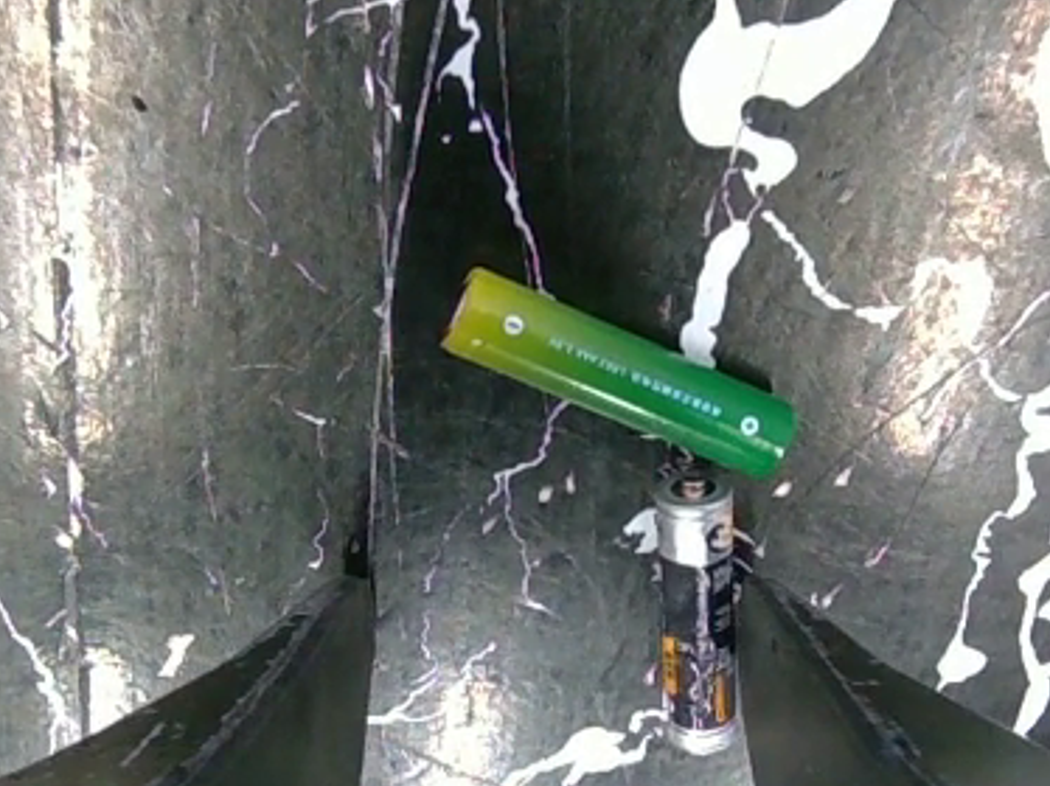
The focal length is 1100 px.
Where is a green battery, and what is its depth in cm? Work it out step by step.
Pixel: (509, 329)
Opposite edges: (458, 307), (787, 445)
Span in pixels = sqrt((787 - 458)**2 + (445 - 307)**2) = 357 px
Real span ~ 4.3 cm
Distance = focal length * real span / span in pixels = 1100 * 4.3 / 357 = 13.2 cm
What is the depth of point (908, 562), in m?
0.155
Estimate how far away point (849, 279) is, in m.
0.134
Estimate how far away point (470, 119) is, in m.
0.122
